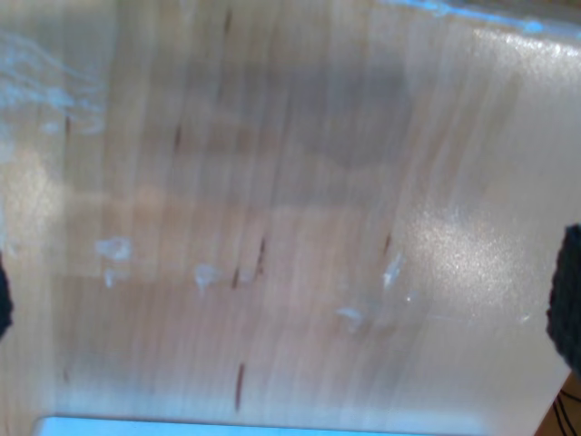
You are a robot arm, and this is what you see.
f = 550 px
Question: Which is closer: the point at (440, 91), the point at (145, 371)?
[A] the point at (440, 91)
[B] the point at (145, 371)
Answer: [A]

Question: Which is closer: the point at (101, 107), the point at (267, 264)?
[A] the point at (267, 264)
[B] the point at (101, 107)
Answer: [B]

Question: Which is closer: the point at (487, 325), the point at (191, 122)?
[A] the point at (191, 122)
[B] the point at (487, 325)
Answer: [A]

